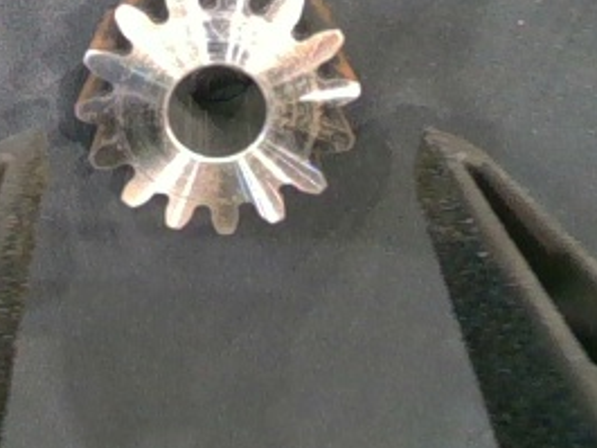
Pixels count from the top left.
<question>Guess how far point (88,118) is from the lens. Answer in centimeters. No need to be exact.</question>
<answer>11 cm.</answer>
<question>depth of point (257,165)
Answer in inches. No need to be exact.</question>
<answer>4 in.</answer>
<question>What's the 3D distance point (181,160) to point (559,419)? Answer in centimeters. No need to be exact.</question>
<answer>6 cm.</answer>
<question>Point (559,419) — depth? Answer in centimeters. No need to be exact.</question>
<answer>9 cm.</answer>
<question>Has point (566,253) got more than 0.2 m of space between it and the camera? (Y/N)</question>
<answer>N.</answer>
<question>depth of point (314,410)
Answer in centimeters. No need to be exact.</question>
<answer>18 cm.</answer>
